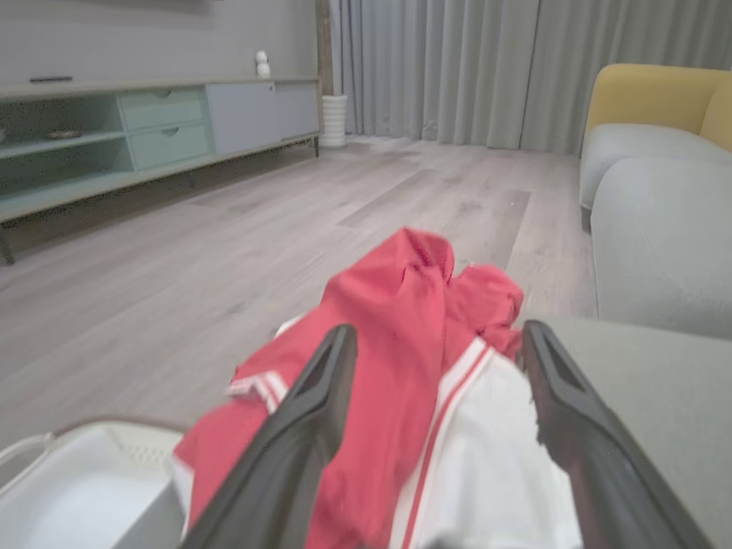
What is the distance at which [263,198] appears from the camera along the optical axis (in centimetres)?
219.7

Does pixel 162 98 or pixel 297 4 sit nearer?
pixel 162 98

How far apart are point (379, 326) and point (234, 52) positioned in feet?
9.788

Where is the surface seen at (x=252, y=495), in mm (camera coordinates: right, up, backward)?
(-16, -32, -64)

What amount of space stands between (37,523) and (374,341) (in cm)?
52.9

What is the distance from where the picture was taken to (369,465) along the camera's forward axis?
0.228 metres

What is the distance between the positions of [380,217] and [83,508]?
4.922ft

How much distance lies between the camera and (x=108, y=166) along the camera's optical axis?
194.8 cm

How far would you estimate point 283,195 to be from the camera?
2254mm

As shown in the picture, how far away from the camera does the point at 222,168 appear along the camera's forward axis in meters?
2.795

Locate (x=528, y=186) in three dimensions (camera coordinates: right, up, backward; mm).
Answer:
(955, 525, -2434)

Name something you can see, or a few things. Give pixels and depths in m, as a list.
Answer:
- garment [402, 385]: 0.258 m
- white basket [52, 515]: 0.559 m
- wooden floor [140, 272]: 1.462 m
- low TV cabinet [97, 132]: 1.830 m

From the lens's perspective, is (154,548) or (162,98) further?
(162,98)

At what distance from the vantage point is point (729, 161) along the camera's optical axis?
1.374m

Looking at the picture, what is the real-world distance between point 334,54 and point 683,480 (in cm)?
406.2

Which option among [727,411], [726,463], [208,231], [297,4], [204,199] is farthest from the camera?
[297,4]

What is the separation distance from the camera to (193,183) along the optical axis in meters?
2.403

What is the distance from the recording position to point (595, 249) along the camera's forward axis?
116.6 centimetres
